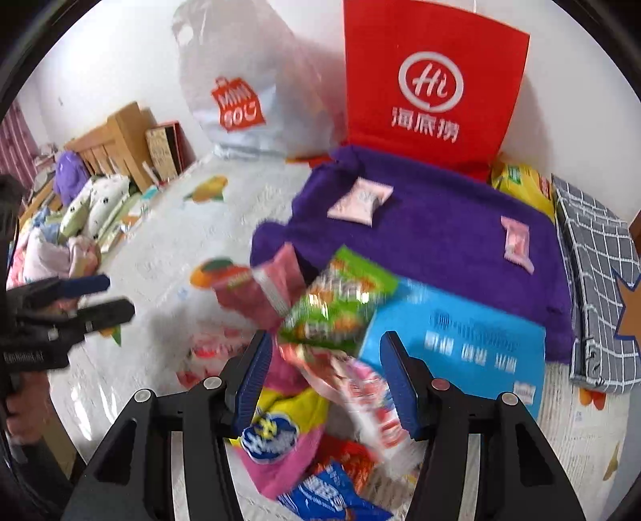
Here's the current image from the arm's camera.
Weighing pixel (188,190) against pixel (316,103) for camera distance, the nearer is pixel (316,103).
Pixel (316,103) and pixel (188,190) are 24.8 cm apart.
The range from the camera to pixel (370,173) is 33.1 cm.
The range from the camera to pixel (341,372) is 13.9 cm.
